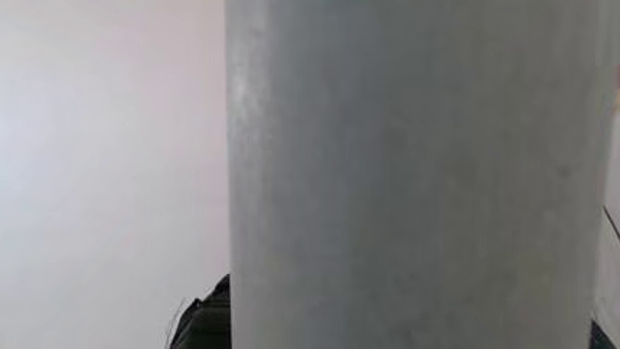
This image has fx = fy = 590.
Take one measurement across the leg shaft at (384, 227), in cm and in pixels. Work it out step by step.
Actual size ≈ 3.7 cm
Edge pixels: (231, 227), (599, 227)
Size in pixels = 599 - 231 = 368 px
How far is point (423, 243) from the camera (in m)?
0.052
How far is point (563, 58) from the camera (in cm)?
5.3
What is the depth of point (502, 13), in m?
0.051
